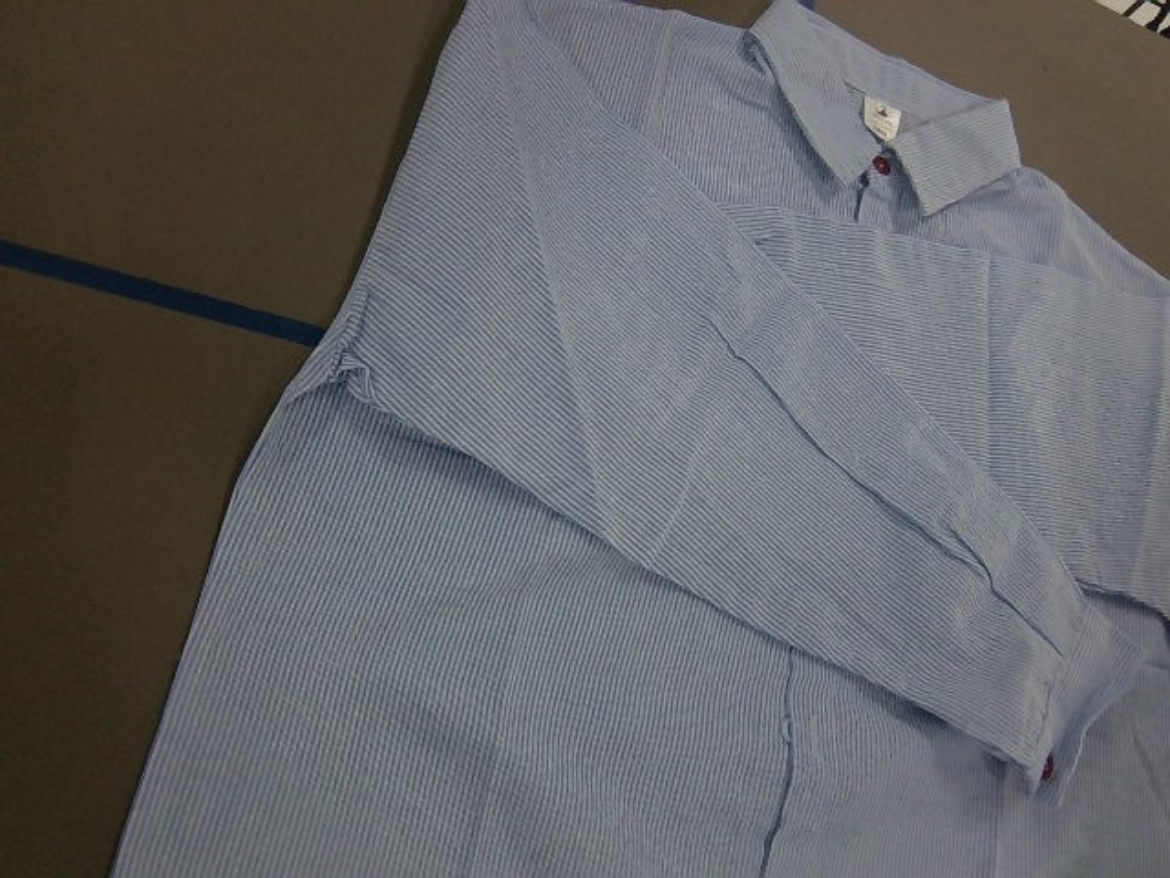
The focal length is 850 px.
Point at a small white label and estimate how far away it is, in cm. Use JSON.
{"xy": [883, 117], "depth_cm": 51.1}
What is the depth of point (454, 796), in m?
0.347
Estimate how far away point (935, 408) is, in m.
0.477
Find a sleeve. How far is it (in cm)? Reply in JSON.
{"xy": [554, 311], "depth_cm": 40.8}
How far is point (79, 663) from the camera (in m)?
0.317
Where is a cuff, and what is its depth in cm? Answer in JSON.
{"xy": [1099, 672], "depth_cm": 46.3}
